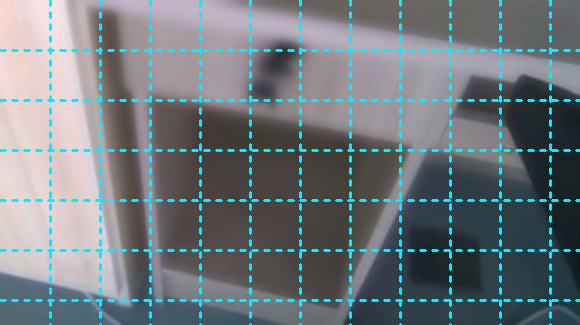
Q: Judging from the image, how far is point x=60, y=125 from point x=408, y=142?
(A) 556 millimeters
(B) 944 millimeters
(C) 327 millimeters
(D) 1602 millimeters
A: (C)
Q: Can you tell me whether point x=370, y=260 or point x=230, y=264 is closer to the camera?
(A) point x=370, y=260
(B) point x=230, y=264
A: (A)
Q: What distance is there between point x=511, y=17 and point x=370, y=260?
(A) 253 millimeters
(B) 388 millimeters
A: (B)
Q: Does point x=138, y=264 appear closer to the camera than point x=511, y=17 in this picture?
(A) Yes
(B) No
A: (B)
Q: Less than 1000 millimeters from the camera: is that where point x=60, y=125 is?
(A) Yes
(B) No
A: (A)
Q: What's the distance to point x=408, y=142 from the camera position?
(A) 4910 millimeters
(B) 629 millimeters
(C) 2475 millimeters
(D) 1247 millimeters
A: (B)
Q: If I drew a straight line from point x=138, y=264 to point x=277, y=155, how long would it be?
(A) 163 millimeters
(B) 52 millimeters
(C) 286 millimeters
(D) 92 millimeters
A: (C)
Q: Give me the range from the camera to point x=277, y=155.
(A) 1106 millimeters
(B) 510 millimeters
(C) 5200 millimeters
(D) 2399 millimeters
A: (A)
